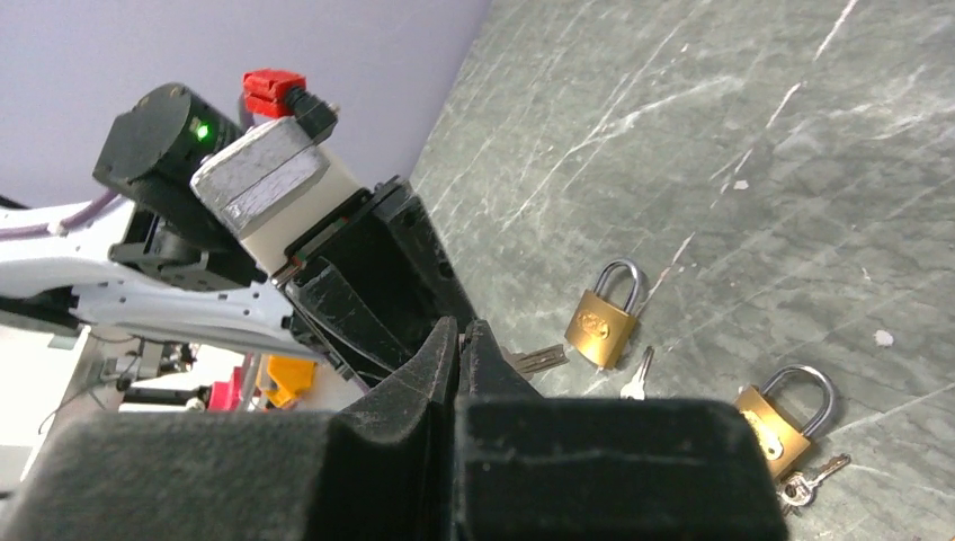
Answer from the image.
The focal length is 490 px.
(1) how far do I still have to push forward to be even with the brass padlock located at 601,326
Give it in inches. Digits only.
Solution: 4.0
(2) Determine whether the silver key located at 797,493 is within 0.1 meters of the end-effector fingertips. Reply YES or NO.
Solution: NO
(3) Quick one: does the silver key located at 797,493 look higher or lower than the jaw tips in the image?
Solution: lower
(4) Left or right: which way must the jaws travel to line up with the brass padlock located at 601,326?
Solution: right
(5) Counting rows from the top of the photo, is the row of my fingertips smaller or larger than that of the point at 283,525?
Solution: smaller
